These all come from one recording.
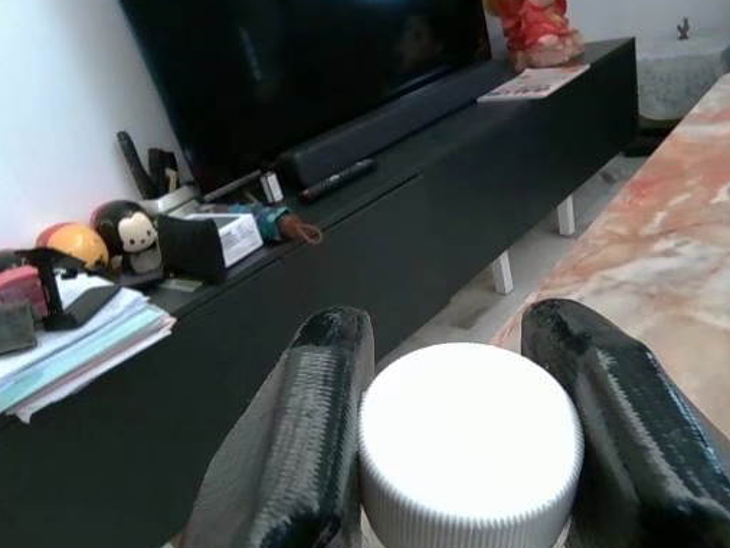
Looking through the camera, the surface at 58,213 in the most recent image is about 112.9 cm away.
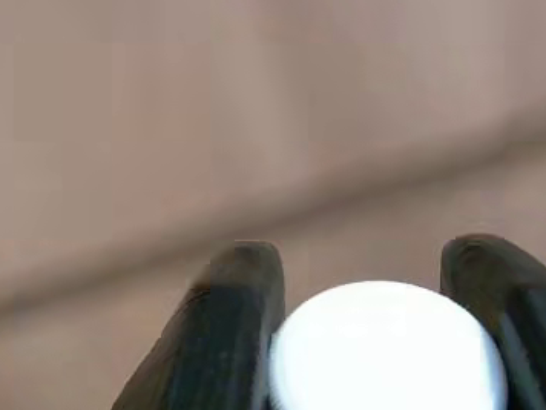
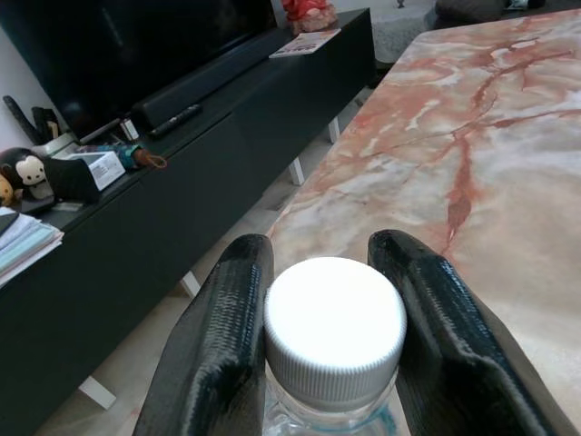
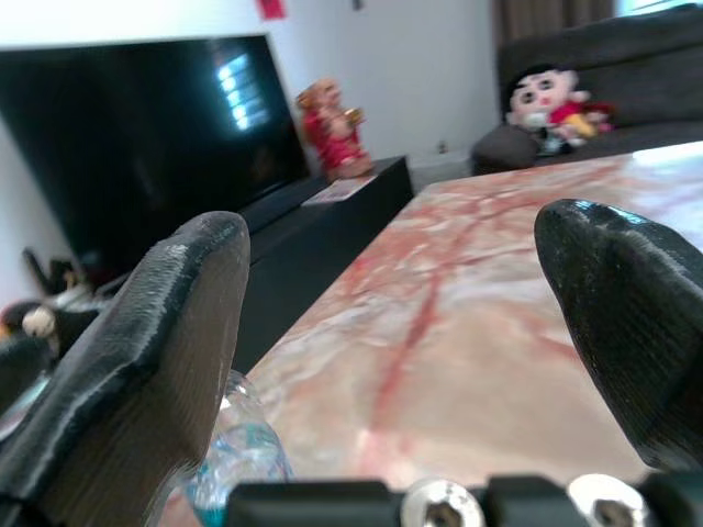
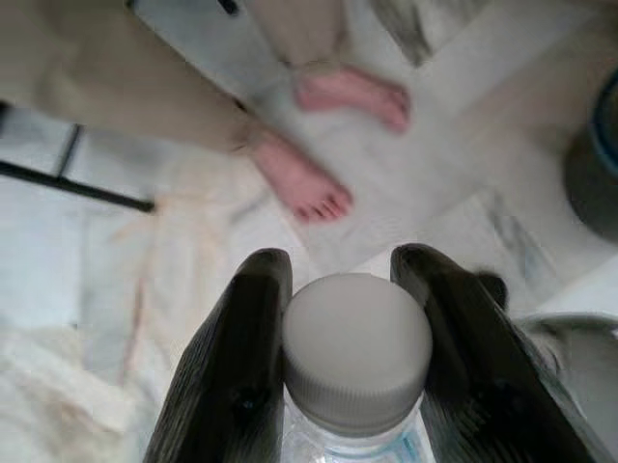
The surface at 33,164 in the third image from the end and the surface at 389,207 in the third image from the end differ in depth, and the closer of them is the surface at 389,207 in the third image from the end.
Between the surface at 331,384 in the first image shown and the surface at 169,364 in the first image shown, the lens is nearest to the surface at 331,384 in the first image shown.
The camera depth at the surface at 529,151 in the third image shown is 31.7 cm.
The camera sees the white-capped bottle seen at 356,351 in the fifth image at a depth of 6.8 cm.
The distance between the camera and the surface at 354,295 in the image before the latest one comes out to 52.1 cm.
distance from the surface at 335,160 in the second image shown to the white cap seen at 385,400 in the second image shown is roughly 19.4 cm
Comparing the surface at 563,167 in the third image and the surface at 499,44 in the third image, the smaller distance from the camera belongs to the surface at 563,167 in the third image.
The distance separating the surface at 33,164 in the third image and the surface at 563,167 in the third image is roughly 112.0 cm.
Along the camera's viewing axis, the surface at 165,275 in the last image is 75.6 cm out.
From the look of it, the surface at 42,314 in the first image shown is 82.6 cm from the camera.
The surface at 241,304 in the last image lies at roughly 6.9 cm from the camera.
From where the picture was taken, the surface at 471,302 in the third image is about 6.4 cm away.
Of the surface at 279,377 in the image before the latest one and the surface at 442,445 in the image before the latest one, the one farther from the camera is the surface at 279,377 in the image before the latest one.
